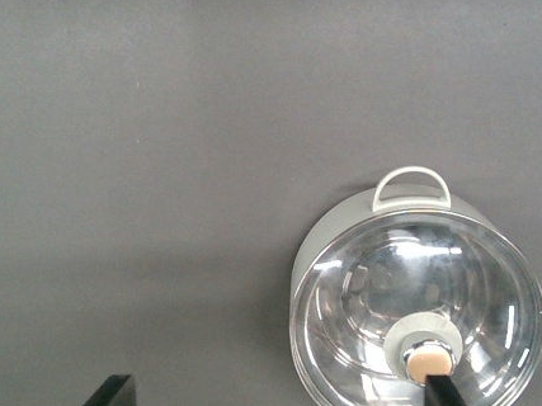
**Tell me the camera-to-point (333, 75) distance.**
~53.7 centimeters

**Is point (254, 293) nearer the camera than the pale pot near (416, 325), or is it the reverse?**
the pale pot near (416, 325)

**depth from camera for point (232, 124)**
~55.7 centimeters

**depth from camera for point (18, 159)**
~58.5 centimeters

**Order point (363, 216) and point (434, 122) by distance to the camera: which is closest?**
point (363, 216)

